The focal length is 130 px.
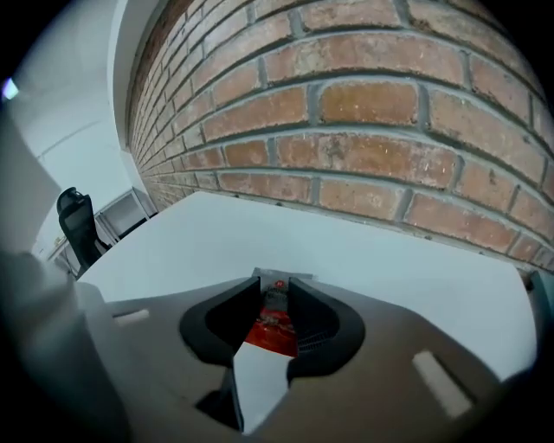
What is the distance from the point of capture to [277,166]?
0.187 meters

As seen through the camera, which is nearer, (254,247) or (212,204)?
(254,247)

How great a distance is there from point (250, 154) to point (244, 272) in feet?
0.583

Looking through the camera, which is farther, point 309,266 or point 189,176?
point 189,176

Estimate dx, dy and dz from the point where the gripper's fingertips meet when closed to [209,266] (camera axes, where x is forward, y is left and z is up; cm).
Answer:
(3.1, 7.2, -0.4)

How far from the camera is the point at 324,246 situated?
5.57 inches

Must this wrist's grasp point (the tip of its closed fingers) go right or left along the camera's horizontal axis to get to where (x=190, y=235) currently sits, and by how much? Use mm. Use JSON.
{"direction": "left", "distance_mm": 134}

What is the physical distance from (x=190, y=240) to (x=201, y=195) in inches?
7.72

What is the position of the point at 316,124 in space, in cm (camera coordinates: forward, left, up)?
(12.7, -4.5, 10.8)

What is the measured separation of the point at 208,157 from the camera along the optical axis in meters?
0.263

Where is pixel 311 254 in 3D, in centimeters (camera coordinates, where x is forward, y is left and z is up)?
(13.5, -3.7, -3.9)

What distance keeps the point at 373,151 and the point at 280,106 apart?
0.123 m

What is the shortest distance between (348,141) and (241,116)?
0.521 feet

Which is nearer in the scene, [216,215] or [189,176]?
[216,215]

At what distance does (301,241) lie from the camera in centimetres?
15.2

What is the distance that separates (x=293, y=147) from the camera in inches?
6.23

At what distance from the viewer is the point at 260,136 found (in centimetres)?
17.1

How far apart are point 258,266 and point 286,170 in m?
0.136

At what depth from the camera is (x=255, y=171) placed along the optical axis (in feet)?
0.704

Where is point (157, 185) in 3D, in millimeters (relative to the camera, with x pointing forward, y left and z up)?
(757, 897, 245)

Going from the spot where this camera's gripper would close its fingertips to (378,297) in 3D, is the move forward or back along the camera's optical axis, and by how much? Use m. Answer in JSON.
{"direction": "back", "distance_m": 0.023}

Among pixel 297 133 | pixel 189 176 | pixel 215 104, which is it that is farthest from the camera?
pixel 189 176

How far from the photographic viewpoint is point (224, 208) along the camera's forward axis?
0.247 m

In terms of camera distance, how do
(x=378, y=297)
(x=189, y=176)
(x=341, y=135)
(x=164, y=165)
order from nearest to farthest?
(x=378, y=297), (x=341, y=135), (x=189, y=176), (x=164, y=165)

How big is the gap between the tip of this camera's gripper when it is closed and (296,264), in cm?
3.5

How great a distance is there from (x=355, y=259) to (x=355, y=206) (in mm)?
72

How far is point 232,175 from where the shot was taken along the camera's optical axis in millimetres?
251
